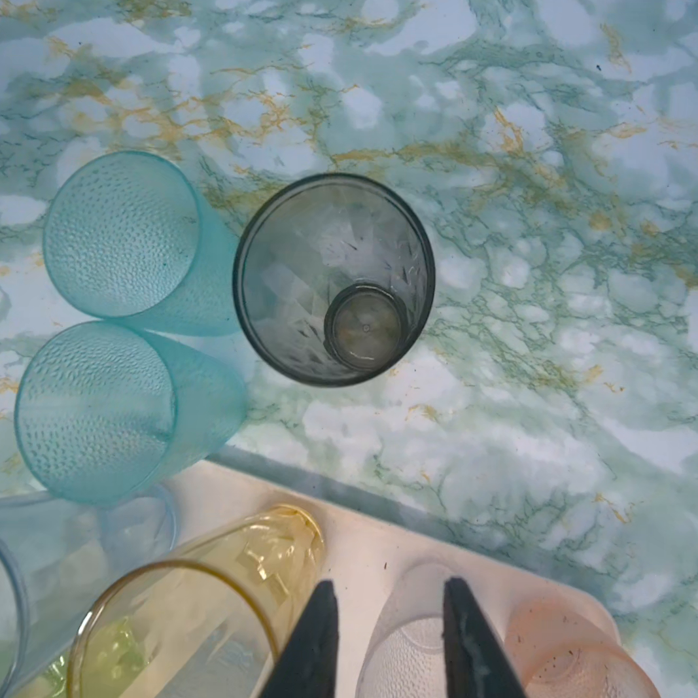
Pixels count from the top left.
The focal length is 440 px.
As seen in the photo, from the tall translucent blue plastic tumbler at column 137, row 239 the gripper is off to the right.
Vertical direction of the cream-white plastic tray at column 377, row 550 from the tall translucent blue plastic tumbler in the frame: down
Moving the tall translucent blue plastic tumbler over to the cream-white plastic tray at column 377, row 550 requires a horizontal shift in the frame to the right.
